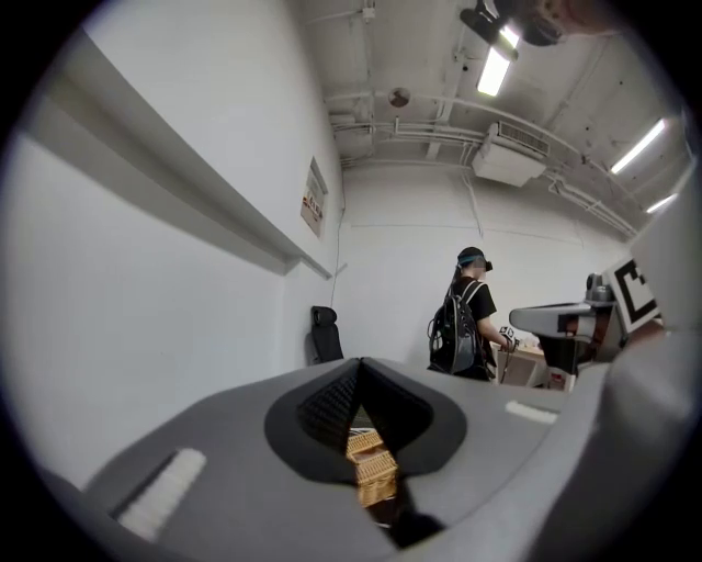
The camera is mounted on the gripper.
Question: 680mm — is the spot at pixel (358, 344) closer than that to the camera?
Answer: no

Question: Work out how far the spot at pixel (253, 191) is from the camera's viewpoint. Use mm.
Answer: approx. 531mm

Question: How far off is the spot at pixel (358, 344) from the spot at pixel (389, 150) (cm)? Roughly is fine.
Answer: approx. 251cm

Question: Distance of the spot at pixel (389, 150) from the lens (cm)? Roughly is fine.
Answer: approx. 191cm

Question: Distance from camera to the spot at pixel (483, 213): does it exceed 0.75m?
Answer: yes

